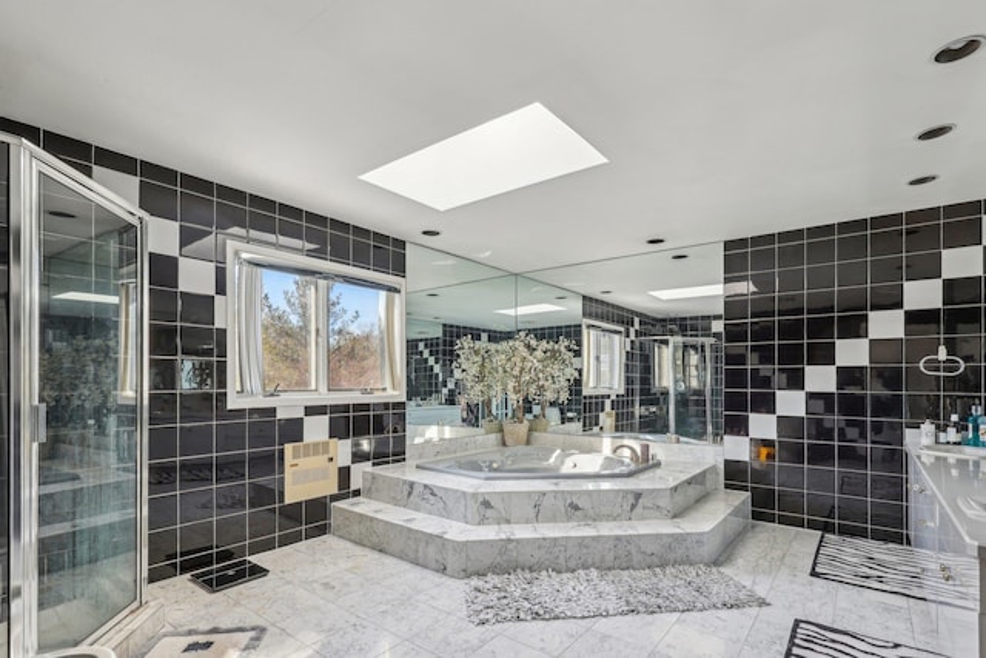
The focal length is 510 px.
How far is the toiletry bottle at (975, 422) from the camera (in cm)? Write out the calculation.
Endpoints: (975, 404), (973, 446)
Real span ≈ 24.6 cm
Span in the image = √((975 - 973)² + (446 - 404)²) = 42 px
Distance from the camera = focal length × real span / span in the image = 510 × 24.6 / 42 = 298.7 cm
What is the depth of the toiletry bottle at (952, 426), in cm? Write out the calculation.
Endpoints: (951, 414), (954, 443)
Real span ≈ 18.7 cm
Span in the image = √((954 - 951)² + (443 - 414)²) = 29 px
Distance from the camera = focal length × real span / span in the image = 510 × 18.7 / 29 = 328.9 cm
